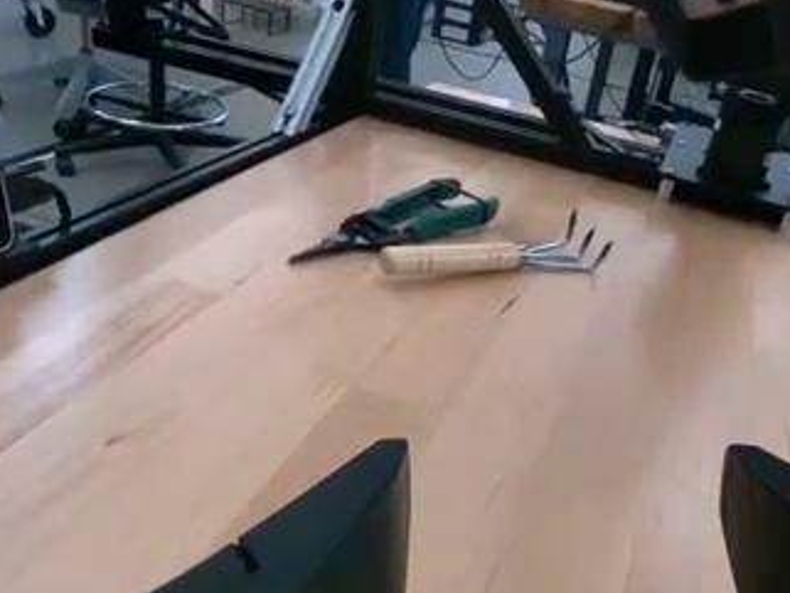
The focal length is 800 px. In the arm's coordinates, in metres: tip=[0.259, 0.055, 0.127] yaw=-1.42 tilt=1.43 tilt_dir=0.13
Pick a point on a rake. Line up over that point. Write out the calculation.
Rake: pixel (493, 257)
Going straight down, the gripper lands: below the picture
Error right in the picture ≈ 0.003 m
Error up in the picture ≈ 0.376 m
Picture right, in the arm's axes = (cos(yaw), sin(yaw)) = (cos(-1.42), sin(-1.42)) = (0.150, -0.989)
Picture up, in the arm's axes = (-sin(yaw), cos(yaw)) = (0.989, 0.150)
Move = error right × picture right + error up × picture up = 0.003 × (0.150, -0.989) + 0.376 × (0.989, 0.150) = (0.372, 0.053) m
New position = tip + move = (0.259, 0.055) + (0.372, 0.053) = (0.631, 0.108) m
Length of the move = √(0.372² + 0.053²) = 0.376 m
Lined up already (within 0.02 m)? 0.376 ≥ 0.02, so no
